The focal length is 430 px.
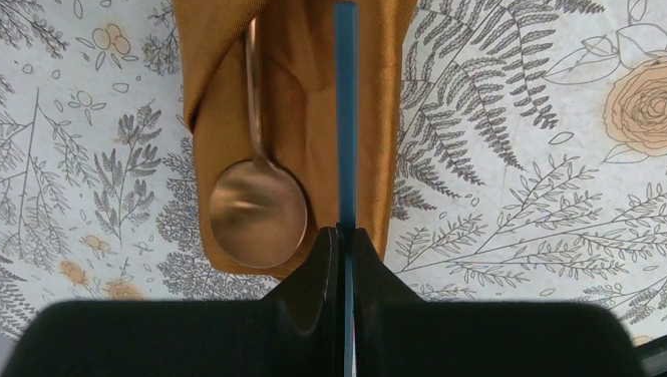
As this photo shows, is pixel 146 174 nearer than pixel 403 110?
No

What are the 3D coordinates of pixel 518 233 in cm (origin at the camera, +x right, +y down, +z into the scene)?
(8.7, 2.1, 20.0)

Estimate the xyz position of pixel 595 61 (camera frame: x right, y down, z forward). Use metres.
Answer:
(0.095, -0.046, 0.149)

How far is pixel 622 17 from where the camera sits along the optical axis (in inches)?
5.48

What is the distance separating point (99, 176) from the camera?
244mm

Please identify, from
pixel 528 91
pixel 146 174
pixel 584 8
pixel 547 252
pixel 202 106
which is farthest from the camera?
pixel 146 174

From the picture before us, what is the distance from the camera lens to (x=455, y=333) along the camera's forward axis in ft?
0.107

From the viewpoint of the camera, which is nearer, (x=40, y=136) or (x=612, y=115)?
(x=612, y=115)

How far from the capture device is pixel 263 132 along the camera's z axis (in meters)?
0.190

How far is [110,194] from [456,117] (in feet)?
0.642

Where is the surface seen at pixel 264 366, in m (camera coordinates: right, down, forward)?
(-0.005, 0.014, 0.035)

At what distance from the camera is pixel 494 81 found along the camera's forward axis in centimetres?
16.2

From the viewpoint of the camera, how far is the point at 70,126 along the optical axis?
0.228 m

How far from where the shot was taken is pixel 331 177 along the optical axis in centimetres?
18.5

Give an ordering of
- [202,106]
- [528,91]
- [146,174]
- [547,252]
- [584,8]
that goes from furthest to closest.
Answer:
1. [146,174]
2. [547,252]
3. [202,106]
4. [528,91]
5. [584,8]

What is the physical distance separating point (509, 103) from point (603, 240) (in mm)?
83

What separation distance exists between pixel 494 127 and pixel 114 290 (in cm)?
27.4

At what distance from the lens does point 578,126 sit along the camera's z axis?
0.164 metres

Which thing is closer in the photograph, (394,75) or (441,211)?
(394,75)

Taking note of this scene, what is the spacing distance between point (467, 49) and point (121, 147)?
0.177 metres

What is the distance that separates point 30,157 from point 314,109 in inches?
7.15

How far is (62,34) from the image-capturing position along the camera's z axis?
0.645 feet

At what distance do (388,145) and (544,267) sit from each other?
107mm
